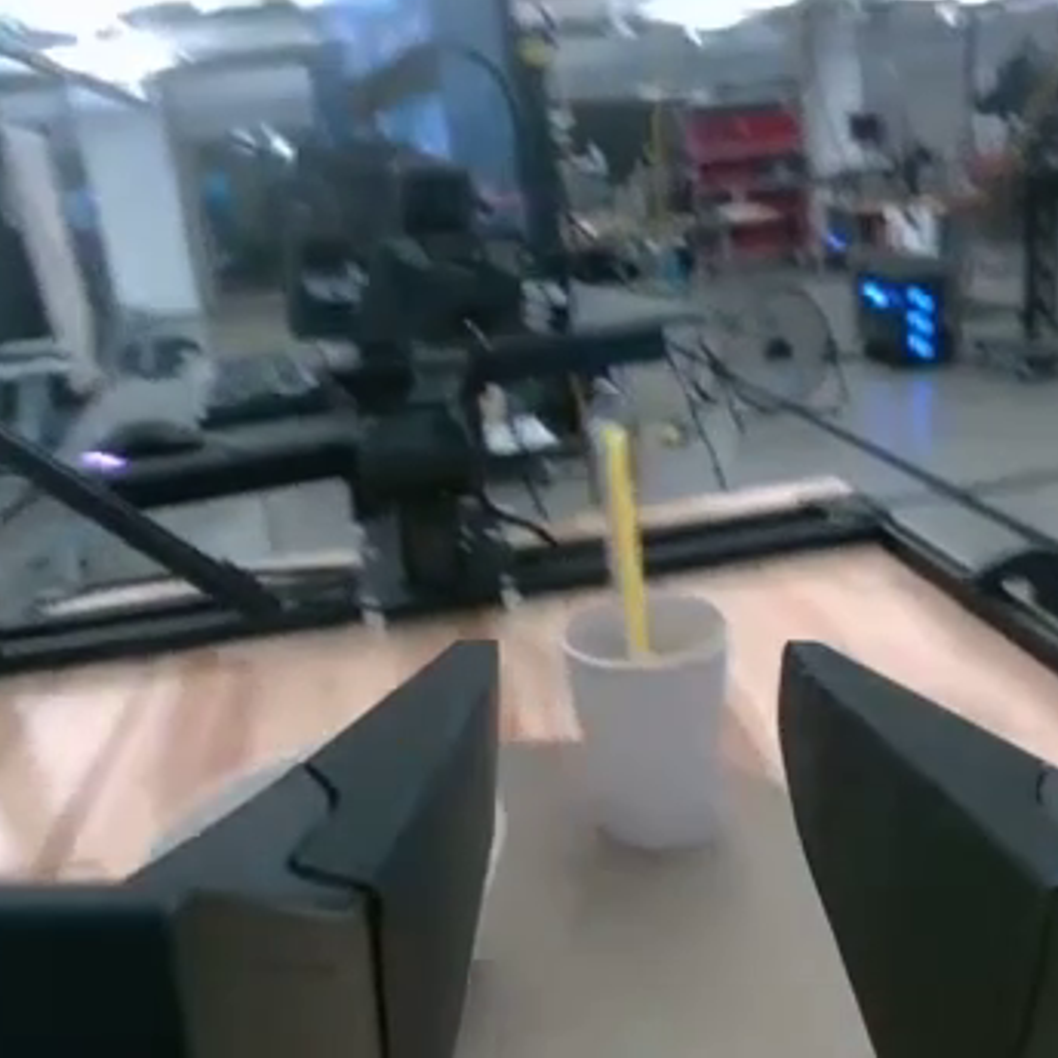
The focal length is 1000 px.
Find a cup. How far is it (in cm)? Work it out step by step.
Location: (644, 693)
Endpoints: (583, 728), (721, 717)
Span in the image = sqrt((721 - 583)^2 + (728 - 717)^2) = 138 px
Actual span ≈ 6.3 cm
Distance = focal length * actual span / span in the image = 1000 * 6.3 / 138 = 45.7 cm
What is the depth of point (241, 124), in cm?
455.1
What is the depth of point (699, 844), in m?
0.48
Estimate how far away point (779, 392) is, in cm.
432.1
